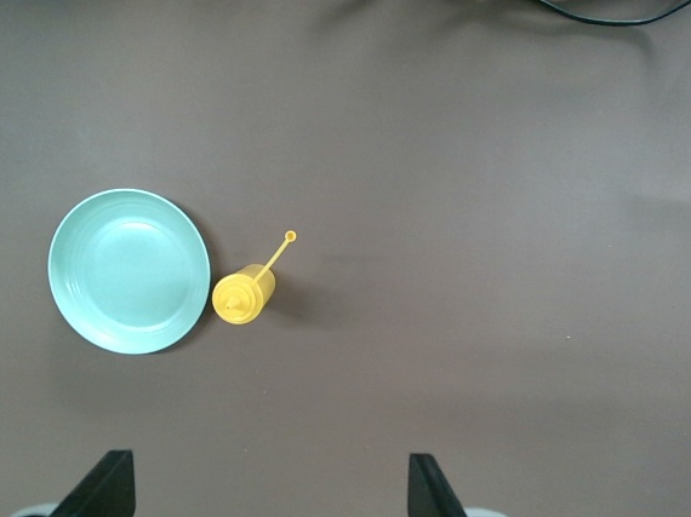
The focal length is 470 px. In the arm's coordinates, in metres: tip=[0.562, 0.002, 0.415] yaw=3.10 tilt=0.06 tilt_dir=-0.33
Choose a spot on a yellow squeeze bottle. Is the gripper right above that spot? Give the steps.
Yellow squeeze bottle: pixel (243, 293)
Where the gripper would land: (313, 307)
Gap right in the image ≈ -0.058 m
Gap up in the image ≈ 0.033 m
Image right, in the arm's axes = (cos(yaw), sin(yaw)) = (cos(3.10), sin(3.10)) = (-0.999, 0.042)
Image up, in the arm's axes = (-sin(yaw), cos(yaw)) = (-0.042, -0.999)
Move = gap right × image right + gap up × image up = -0.058 × (-0.999, 0.042) + 0.033 × (-0.042, -0.999) = (0.057, -0.035) m
Target = tip + move = (0.562, 0.002) + (0.057, -0.035) = (0.619, -0.033) m
Length of the move = √(0.057² + (-0.035)²) = 0.067 m
Lined up (within 0.02 m)? 0.067 ≥ 0.02, so no
